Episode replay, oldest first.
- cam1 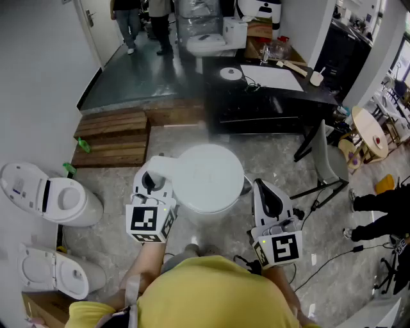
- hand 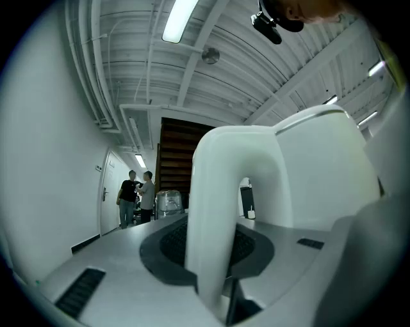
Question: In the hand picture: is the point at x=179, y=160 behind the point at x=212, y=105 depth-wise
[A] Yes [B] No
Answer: [A]

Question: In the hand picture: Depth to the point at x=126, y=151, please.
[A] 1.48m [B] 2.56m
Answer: [B]

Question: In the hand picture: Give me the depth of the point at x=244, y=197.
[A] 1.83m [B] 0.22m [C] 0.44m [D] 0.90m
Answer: [A]

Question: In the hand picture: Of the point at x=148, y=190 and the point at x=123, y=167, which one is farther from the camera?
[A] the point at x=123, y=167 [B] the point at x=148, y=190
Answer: [A]

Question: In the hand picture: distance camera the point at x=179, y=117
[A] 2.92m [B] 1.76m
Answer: [B]

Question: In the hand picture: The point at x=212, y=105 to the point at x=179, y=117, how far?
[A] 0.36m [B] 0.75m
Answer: [B]

